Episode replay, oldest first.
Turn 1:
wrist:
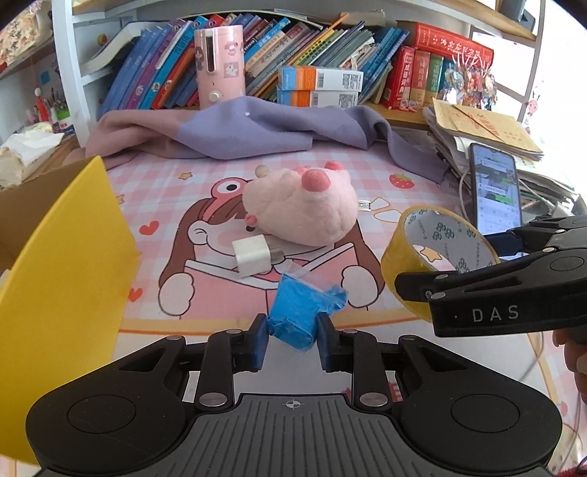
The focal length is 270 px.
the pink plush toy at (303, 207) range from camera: 21 centimetres
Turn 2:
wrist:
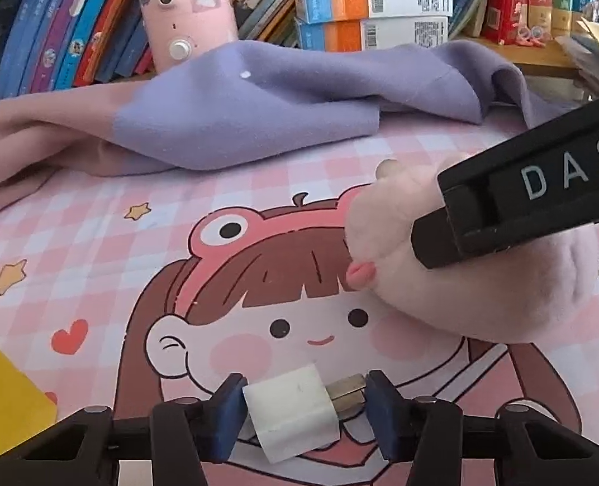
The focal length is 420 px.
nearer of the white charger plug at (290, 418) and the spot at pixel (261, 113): the white charger plug at (290, 418)
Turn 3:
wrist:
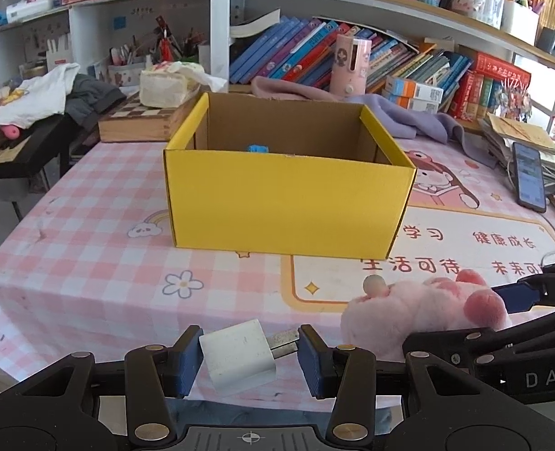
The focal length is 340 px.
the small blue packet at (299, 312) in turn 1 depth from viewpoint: 15 centimetres
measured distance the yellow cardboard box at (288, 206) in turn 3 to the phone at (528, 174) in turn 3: 57 centimetres
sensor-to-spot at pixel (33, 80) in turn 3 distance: 63 centimetres
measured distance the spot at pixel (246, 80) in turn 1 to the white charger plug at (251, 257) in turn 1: 42 centimetres
